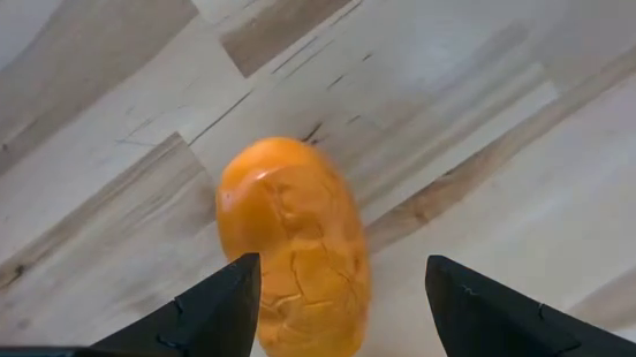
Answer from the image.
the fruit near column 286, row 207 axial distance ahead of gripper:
2.1 centimeters
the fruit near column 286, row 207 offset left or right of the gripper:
1.7 centimeters to the left
